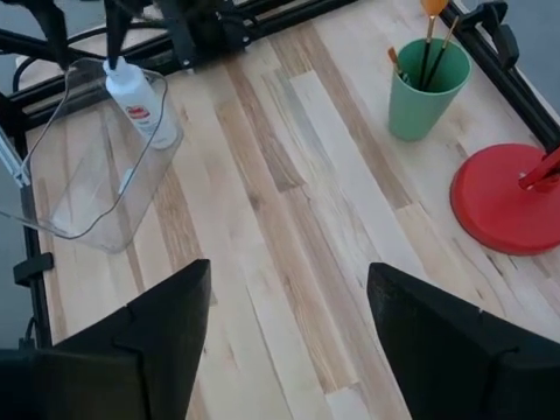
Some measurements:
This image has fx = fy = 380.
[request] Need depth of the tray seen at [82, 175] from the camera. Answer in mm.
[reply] 588 millimeters.
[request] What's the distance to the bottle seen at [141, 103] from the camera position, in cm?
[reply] 48.7 centimeters.
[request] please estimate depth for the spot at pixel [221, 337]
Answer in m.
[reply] 0.479 meters.
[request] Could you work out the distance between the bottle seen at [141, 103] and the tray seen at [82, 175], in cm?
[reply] 18.9 centimeters.
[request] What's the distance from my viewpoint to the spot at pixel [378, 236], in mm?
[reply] 513 millimeters.
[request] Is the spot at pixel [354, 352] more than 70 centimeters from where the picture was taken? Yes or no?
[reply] No.
